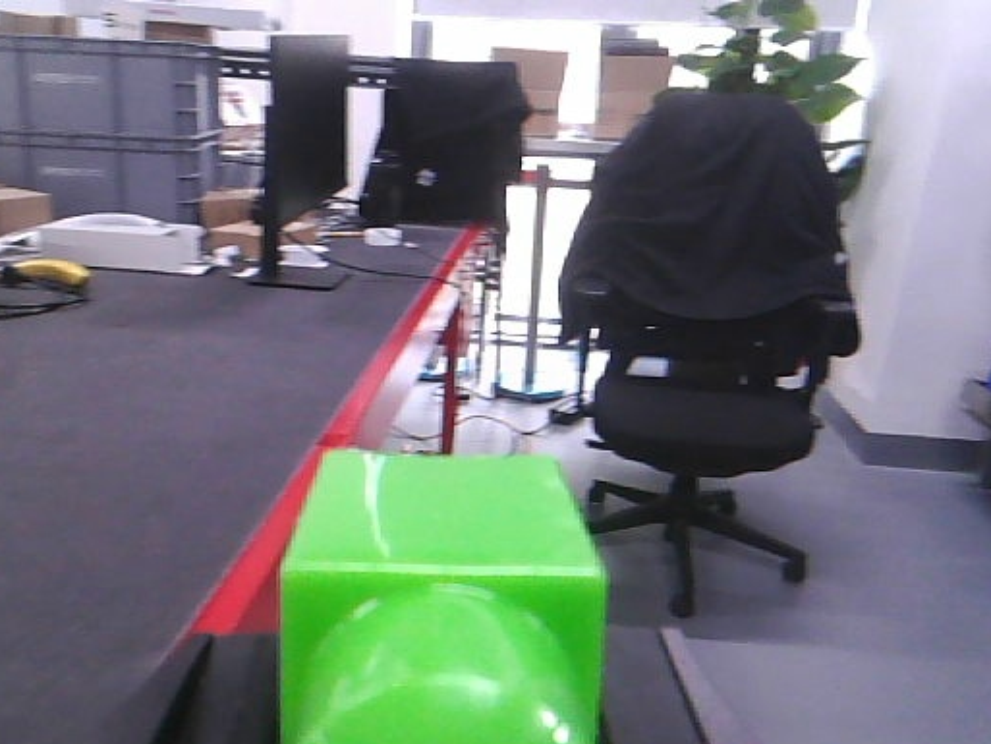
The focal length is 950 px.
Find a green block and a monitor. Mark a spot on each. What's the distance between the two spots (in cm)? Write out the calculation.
Green block: at (443, 580), depth ≈ 9.3 cm
Monitor: at (304, 157), depth ≈ 169.8 cm
Gap across the image ≈ 52.8 cm
Depth gap = 169.8 - 9.3 = 160.5 cm
Total distance = sqrt(gap across the image^2 + depth gap^2) = sqrt(52.8^2 + 160.5^2) = 169.0 cm
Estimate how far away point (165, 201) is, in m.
2.21
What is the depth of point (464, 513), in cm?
10.5
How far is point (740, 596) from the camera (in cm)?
222.1
